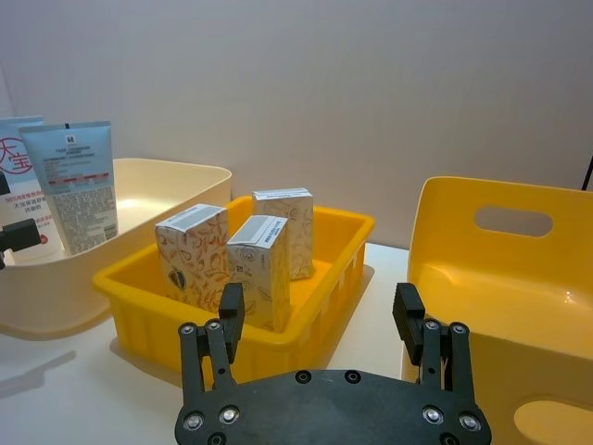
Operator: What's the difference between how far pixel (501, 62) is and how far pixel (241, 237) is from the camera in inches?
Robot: Roughly 4.3 in
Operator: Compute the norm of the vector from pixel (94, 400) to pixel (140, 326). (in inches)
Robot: Roughly 2.3 in
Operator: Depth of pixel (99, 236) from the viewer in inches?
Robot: Roughly 15.2 in
